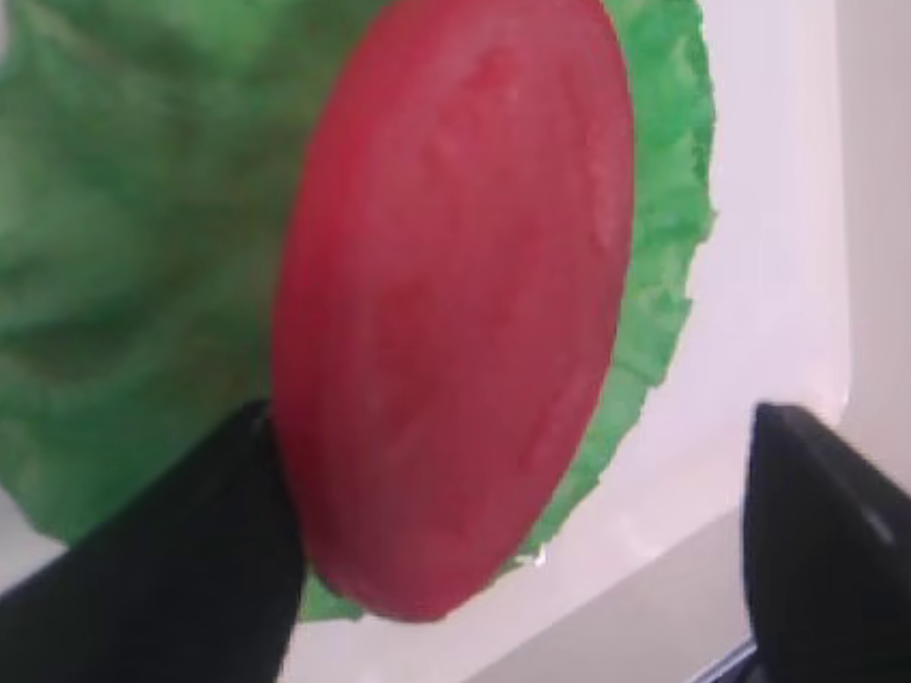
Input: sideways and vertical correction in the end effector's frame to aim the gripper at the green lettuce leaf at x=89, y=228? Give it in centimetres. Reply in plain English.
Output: The sideways and vertical offset from the gripper's axis to the green lettuce leaf at x=89, y=228 is 5.3 centimetres left and 2.1 centimetres up.
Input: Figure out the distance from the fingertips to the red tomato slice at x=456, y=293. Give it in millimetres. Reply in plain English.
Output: Measured from the fingertips, the red tomato slice at x=456, y=293 is 20 millimetres away.
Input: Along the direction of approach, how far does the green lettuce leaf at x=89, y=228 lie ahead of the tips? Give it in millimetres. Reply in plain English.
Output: Along the gripper's pointing direction, the green lettuce leaf at x=89, y=228 lies ahead of the fingertips by 15 millimetres.
